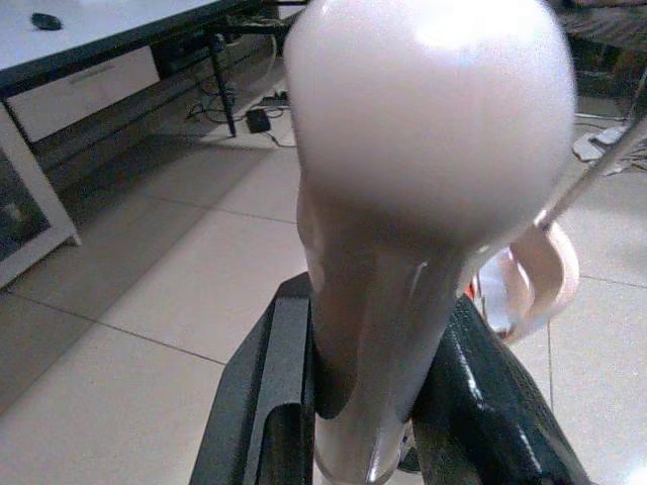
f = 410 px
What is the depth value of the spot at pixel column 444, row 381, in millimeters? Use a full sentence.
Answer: The spot at pixel column 444, row 381 has a depth from the camera of 62mm.
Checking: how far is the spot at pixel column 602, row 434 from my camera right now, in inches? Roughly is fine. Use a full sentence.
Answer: In this image, the depth of the spot at pixel column 602, row 434 is roughly 29in.
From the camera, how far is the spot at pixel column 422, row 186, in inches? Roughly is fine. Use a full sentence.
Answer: Looking through the camera, the spot at pixel column 422, row 186 is about 2in away.
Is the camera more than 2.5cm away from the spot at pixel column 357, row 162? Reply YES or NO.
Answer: YES
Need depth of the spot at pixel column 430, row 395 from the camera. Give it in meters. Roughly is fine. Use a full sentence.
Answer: The camera is separated from the spot at pixel column 430, row 395 by 0.07m.
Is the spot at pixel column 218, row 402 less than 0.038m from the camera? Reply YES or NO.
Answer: NO
